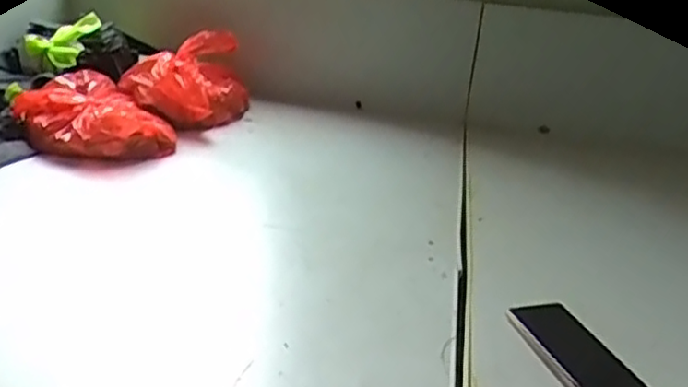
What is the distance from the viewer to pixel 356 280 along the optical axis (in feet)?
2.61

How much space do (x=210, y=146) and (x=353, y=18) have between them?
0.41 metres

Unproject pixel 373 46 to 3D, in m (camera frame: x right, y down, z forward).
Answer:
(0.056, -0.285, 1.318)

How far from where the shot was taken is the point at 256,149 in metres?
1.16

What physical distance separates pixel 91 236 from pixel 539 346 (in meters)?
0.56

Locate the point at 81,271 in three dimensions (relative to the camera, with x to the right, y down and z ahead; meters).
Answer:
(-0.303, 0.090, 0.784)

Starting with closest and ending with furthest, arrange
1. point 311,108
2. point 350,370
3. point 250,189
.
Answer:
point 350,370 → point 250,189 → point 311,108

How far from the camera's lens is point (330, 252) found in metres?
0.84

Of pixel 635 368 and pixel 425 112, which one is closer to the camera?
pixel 635 368

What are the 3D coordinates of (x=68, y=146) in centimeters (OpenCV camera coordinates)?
(-42.1, -7.3, 103.9)

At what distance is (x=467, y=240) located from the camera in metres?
0.93

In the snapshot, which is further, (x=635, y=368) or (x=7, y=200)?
(x=635, y=368)

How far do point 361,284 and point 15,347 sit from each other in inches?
14.43

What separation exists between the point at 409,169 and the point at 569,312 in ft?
1.35

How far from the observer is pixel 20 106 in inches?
43.99

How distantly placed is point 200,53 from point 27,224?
1.829 feet

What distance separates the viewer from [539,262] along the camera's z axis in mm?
719

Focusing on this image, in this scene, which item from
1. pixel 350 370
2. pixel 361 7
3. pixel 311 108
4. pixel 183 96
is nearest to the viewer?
pixel 350 370

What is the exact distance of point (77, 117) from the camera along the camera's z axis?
1.07 meters

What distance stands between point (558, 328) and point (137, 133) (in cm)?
69.1

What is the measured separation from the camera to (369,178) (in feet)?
3.47

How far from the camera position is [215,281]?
773mm

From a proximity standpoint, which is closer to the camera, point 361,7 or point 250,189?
point 250,189
